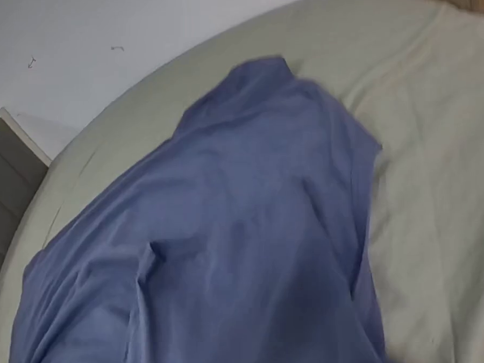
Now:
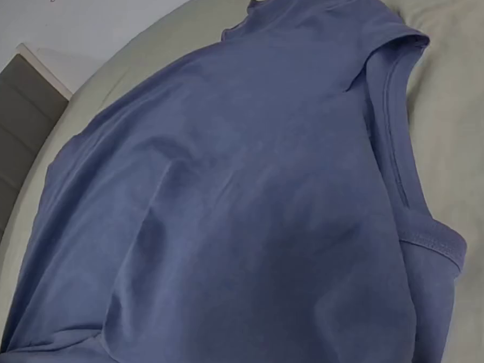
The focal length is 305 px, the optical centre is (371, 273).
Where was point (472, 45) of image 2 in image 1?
[381, 112]
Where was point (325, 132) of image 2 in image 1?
[247, 219]
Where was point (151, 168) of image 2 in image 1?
[118, 250]
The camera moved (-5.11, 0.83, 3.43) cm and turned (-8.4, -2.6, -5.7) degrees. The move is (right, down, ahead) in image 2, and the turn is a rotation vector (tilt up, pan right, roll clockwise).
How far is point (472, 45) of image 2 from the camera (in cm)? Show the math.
In image 1: (381, 112)
Lens distortion: too large to triangulate
Depth ≈ 21.4 cm
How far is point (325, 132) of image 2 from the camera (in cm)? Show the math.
In image 1: (247, 219)
Lens distortion: too large to triangulate
Depth ≈ 18.6 cm
